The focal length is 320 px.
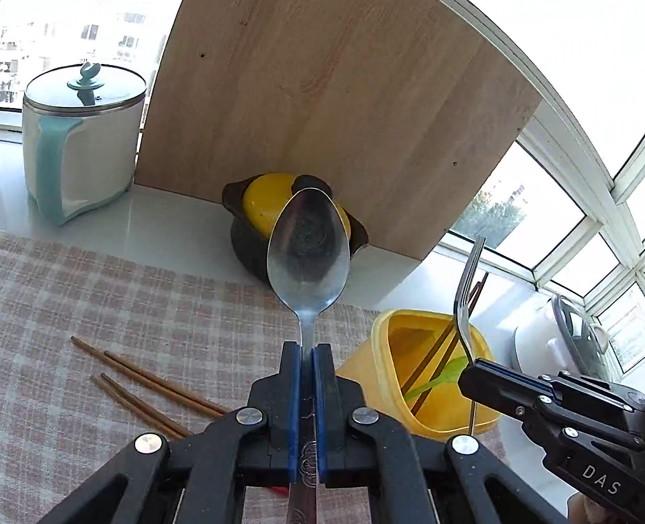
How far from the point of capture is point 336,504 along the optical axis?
0.25 meters

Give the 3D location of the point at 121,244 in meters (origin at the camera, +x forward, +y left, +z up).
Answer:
(0.335, 0.240, 0.023)

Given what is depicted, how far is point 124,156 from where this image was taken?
336mm

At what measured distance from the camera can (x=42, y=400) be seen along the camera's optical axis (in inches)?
7.11

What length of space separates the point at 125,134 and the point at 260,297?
0.862ft

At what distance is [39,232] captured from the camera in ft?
0.91

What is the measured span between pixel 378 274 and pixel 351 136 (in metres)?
0.23

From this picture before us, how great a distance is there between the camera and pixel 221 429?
0.07 metres

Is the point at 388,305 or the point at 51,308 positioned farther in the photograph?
the point at 388,305

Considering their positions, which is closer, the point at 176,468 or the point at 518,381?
the point at 176,468

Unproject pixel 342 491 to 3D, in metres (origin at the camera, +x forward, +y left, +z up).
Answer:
(0.263, -0.023, -0.228)

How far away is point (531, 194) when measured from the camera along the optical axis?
0.71 metres

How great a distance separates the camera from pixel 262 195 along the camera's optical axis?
1.213 feet

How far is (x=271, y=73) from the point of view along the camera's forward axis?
351 mm

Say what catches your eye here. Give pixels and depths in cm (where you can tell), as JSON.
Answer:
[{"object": "white counter", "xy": [176, 232], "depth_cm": 39.0}, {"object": "glass lid", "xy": [118, 89]}, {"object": "shiny steel spoon", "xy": [308, 249], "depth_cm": 13.3}, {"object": "pink checked cloth", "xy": [13, 317]}]

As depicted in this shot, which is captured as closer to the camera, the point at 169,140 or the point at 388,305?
the point at 169,140

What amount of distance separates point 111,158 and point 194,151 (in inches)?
4.75

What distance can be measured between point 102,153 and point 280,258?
1.013ft
